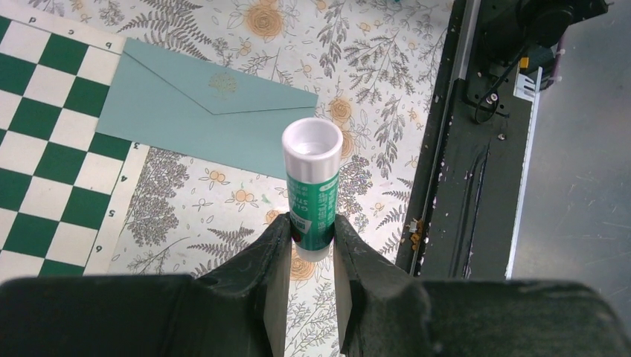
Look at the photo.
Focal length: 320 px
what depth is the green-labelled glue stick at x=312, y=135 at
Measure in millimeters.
105 millimeters
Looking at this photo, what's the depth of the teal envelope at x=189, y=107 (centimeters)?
35.3 centimeters
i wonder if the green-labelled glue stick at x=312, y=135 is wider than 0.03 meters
no
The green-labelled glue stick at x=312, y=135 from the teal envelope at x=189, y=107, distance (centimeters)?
29.2 centimeters
